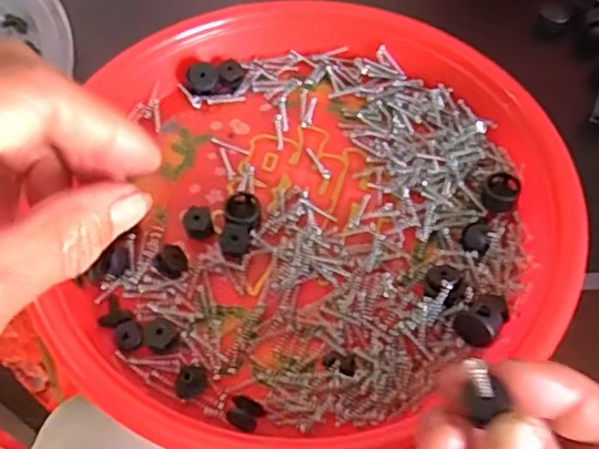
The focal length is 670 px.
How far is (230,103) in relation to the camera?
1.167 ft

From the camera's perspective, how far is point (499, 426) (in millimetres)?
183

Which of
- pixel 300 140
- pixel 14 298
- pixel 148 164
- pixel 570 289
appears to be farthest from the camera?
pixel 300 140

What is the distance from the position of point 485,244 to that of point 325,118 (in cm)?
10.7

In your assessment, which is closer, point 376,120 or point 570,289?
point 570,289

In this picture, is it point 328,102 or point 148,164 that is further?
point 328,102

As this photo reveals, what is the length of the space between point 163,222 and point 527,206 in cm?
16.9

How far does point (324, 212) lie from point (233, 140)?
6.4 cm

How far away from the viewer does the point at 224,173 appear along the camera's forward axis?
0.331 meters

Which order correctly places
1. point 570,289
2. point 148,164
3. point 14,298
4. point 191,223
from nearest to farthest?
point 14,298, point 148,164, point 570,289, point 191,223

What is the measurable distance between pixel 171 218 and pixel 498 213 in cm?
15.2

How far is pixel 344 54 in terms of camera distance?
372 millimetres

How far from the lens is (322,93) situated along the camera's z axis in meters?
0.358

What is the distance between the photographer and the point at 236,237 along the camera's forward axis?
0.299 m

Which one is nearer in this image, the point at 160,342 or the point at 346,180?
the point at 160,342

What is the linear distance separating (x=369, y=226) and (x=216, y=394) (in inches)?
3.92

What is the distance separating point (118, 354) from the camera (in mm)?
282

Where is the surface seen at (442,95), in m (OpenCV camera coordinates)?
(0.074, -0.067, 0.349)

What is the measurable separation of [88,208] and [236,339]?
11.4 centimetres

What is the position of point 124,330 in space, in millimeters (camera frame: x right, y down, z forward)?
(-71, 43, 277)

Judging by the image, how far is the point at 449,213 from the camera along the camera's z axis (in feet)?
1.018

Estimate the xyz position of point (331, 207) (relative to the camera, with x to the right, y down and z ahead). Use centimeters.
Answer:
(1.5, -0.8, 31.9)

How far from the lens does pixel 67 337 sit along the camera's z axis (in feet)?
0.848
